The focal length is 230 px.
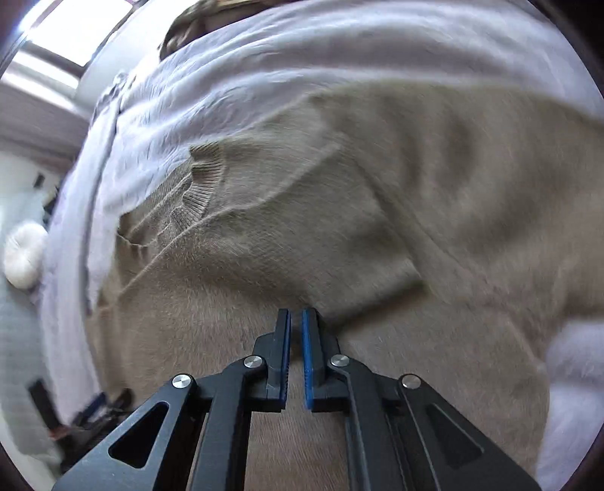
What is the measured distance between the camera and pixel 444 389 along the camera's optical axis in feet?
0.283

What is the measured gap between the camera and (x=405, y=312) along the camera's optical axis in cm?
10.8

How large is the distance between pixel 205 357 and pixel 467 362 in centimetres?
16.7

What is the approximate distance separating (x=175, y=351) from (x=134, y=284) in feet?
0.320

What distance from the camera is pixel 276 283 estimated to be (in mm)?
138

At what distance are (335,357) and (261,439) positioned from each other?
100mm

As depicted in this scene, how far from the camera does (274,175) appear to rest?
5.94 inches

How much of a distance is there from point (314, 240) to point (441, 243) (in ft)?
0.233

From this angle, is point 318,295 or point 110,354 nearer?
point 318,295

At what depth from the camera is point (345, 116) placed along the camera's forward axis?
0.136 meters

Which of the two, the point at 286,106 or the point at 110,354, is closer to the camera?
the point at 286,106

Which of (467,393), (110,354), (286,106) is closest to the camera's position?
(467,393)

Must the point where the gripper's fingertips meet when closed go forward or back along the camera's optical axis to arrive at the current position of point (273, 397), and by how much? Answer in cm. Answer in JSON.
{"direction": "back", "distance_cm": 6.1}

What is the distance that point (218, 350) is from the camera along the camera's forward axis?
14.7cm

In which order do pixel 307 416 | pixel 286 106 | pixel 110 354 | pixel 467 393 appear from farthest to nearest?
1. pixel 110 354
2. pixel 286 106
3. pixel 307 416
4. pixel 467 393

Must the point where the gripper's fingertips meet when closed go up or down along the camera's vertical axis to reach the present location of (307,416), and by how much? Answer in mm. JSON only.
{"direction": "down", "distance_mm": 56}

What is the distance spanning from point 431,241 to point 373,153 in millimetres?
63

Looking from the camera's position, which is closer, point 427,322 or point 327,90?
point 427,322

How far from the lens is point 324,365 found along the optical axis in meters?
0.079

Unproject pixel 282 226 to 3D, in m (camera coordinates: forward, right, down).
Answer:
(0.141, -0.010, -0.019)

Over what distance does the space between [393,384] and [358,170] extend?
114mm

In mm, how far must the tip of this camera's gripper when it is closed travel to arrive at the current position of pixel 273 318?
18

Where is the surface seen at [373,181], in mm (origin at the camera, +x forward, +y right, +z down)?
(125, 43, -44)

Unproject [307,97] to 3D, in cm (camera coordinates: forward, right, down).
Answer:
(14.9, 0.6, -12.2)

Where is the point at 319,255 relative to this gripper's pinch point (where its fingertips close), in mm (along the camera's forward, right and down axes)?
(1, 10, -37)

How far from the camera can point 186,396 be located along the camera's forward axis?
0.197 ft

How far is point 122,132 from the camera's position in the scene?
0.368 meters
